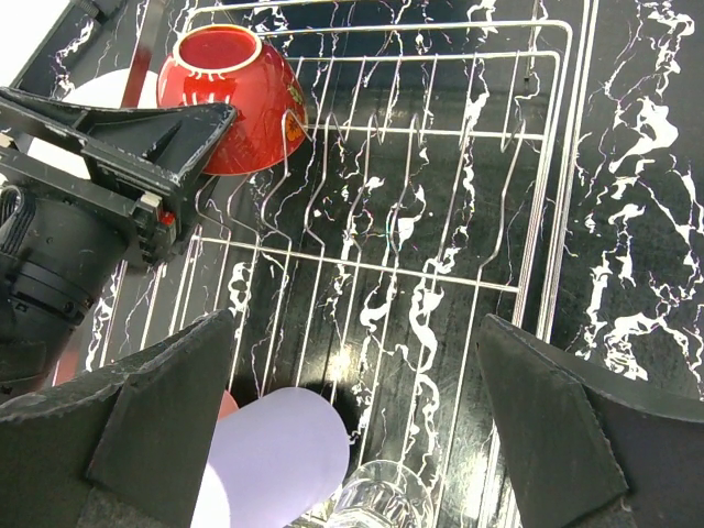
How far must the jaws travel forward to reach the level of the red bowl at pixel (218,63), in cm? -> about 21.2 centimetres
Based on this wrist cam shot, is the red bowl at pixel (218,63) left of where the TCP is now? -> yep
